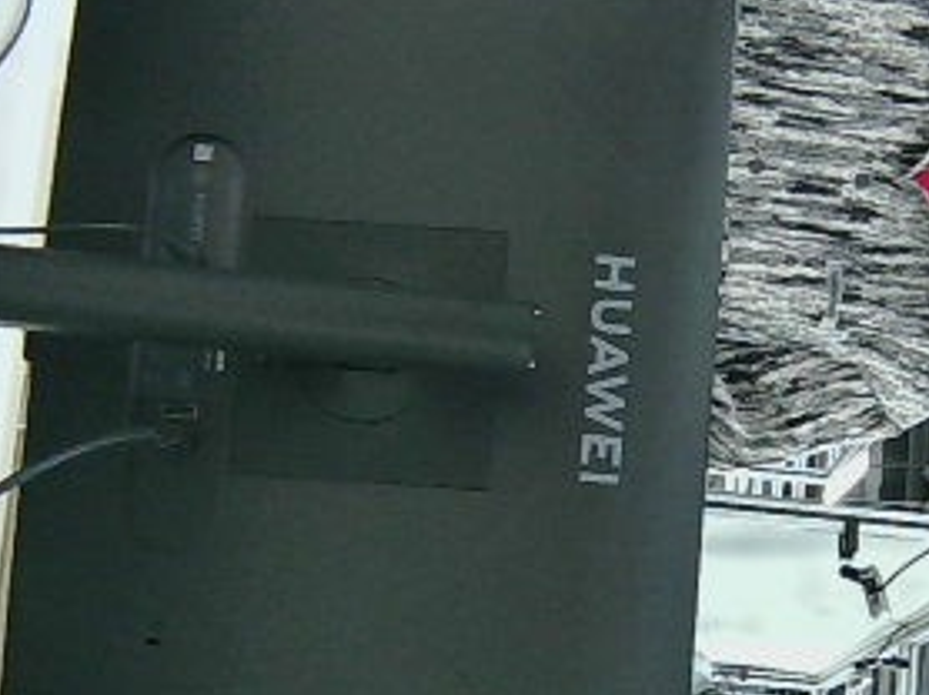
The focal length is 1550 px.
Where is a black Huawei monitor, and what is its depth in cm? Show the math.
Position in the image: (352, 646)
Endpoints: (32, 351), (706, 397)
Apparent size = √((706 − 32)² + (397 − 351)²) = 676 px
Physical size ≈ 31.3 cm
Depth = focal length × physical size ÷ apparent size = 1550 × 31.3 ÷ 676 = 71.8 cm
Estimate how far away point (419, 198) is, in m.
0.717
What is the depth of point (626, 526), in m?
0.699
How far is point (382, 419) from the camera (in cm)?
70.5
